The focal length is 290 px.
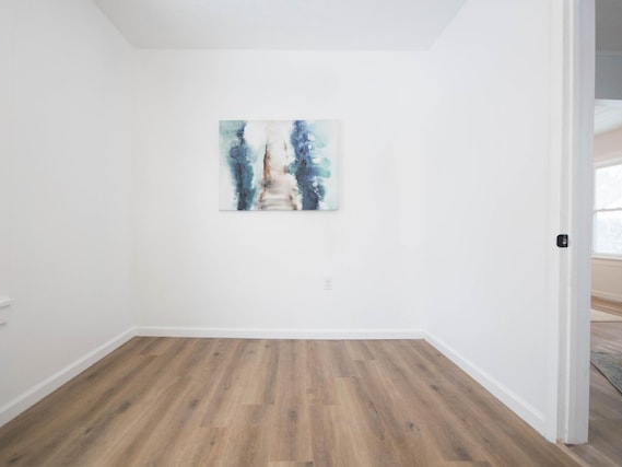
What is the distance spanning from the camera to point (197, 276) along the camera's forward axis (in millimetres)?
2863

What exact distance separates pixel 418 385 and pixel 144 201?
2873mm

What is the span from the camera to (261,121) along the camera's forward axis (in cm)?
286

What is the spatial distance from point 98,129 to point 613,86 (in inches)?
199

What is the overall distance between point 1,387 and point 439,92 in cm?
375

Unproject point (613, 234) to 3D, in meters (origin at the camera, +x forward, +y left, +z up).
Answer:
(5.23, -5.12, -0.02)

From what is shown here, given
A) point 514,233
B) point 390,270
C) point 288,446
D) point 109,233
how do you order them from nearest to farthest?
point 288,446 < point 514,233 < point 109,233 < point 390,270

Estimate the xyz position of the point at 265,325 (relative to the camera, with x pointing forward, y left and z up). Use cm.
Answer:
(289, 46, -91)

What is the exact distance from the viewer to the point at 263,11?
2371 mm

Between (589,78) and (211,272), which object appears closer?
(589,78)

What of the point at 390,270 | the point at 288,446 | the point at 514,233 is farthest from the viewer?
the point at 390,270

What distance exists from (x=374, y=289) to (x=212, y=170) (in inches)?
78.9

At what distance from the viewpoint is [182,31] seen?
2594mm

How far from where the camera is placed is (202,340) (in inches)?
109

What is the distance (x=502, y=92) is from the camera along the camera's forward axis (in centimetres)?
198

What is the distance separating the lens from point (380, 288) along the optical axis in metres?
2.95

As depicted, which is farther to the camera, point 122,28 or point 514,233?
point 122,28

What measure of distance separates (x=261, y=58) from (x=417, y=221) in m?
2.23

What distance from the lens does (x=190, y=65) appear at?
2.85 m

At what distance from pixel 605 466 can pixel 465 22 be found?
290 cm

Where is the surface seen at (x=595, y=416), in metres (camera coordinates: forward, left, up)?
(1.80, -1.66, -1.07)

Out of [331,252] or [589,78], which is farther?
[331,252]

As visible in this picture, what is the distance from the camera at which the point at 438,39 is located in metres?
2.76
